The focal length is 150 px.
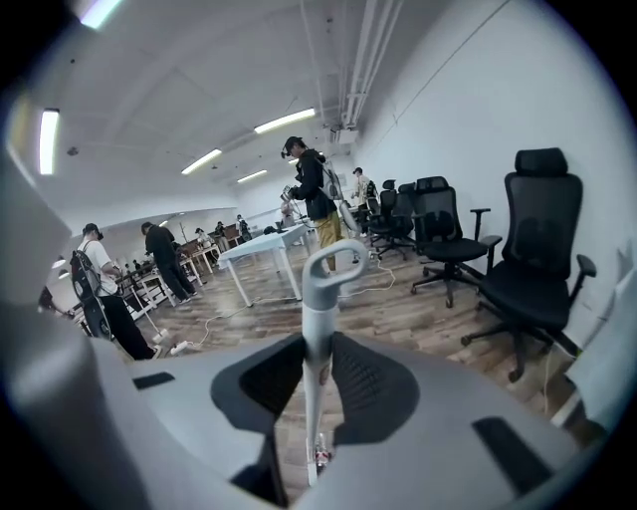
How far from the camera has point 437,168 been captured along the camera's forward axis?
144.2 centimetres

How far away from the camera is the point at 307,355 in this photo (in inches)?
4.00

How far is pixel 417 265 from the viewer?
1.742 meters

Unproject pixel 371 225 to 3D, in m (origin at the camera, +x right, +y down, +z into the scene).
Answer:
(0.873, -0.562, 2.446)

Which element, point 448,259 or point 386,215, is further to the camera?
point 386,215

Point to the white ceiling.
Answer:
(199, 80)

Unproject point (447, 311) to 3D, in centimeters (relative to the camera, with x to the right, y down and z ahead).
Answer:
(100.9, 41.9, 94.7)

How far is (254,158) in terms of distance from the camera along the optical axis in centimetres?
463.2

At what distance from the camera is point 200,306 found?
207.6cm

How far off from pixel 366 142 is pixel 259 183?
13.732ft

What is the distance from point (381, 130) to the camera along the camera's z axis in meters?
2.468

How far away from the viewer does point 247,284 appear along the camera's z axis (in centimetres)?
255.0

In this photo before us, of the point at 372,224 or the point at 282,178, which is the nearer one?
the point at 372,224

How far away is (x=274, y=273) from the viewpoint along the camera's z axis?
2.792m

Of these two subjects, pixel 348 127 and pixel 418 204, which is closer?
pixel 418 204

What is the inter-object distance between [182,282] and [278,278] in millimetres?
2114

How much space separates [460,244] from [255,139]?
5248 millimetres

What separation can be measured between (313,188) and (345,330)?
1340mm
